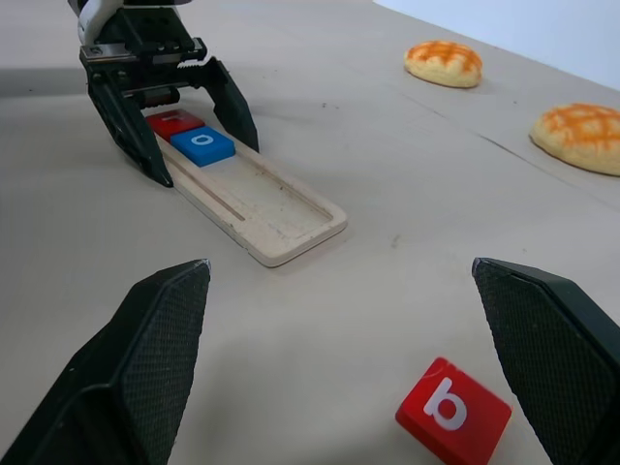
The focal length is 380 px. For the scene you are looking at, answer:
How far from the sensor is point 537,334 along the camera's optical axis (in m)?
0.075

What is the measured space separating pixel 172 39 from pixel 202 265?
19.8cm

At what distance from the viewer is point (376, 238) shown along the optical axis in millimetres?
220

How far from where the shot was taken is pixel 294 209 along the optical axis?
227 millimetres

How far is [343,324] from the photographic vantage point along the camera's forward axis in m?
0.170

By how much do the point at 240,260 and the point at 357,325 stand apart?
6.7 centimetres

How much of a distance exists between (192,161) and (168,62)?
6.4 cm

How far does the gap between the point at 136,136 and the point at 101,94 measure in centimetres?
3.0

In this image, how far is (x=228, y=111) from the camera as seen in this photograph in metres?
0.275

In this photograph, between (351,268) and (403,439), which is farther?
(351,268)

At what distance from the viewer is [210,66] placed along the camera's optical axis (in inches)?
10.67

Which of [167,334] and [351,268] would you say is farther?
[351,268]

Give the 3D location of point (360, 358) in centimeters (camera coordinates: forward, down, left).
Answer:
(15.7, 5.2, -2.3)

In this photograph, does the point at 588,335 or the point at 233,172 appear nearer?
the point at 588,335

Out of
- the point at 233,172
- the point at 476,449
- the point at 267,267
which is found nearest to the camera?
the point at 476,449

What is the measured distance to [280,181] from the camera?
24.2cm

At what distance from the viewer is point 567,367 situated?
0.217 feet

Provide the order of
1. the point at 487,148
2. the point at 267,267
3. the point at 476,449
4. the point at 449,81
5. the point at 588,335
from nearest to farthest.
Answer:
the point at 588,335
the point at 476,449
the point at 267,267
the point at 487,148
the point at 449,81

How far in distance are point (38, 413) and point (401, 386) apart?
0.128 metres

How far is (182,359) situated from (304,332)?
0.292 feet

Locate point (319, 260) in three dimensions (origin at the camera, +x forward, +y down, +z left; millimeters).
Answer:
(201, 15, -7)

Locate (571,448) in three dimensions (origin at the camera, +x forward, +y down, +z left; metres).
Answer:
(0.065, 0.037, -0.046)

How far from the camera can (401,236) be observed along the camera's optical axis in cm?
22.4
